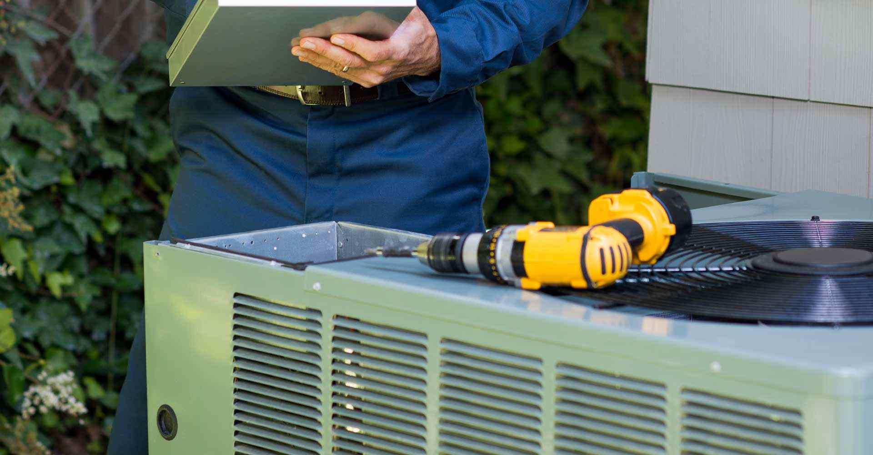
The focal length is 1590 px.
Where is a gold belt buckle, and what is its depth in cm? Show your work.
Position in the image: (307, 103)
Opposite edges: (297, 95), (351, 96)
Apparent size = √((351 − 297)² + (96 − 95)²) = 54 px
Real size ≈ 6.9 cm
Depth = focal length × real size ÷ apparent size = 1590 × 6.9 ÷ 54 = 203.2 cm
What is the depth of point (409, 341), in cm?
149.4
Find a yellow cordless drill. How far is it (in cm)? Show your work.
Position in the image: (567, 245)
Opposite edges: (376, 253), (690, 224)
Apparent size = √((690 − 376)² + (253 − 224)²) = 315 px
Real size ≈ 30.2 cm
Depth = focal length × real size ÷ apparent size = 1590 × 30.2 ÷ 315 = 152.4 cm
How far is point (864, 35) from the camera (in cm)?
220.7
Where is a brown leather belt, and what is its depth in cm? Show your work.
Position in the image: (328, 93)
Opposite edges: (255, 87), (410, 93)
Apparent size = √((410 − 255)² + (93 − 87)²) = 155 px
Real size ≈ 19.9 cm
Depth = focal length × real size ÷ apparent size = 1590 × 19.9 ÷ 155 = 204.1 cm
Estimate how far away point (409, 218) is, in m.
2.12
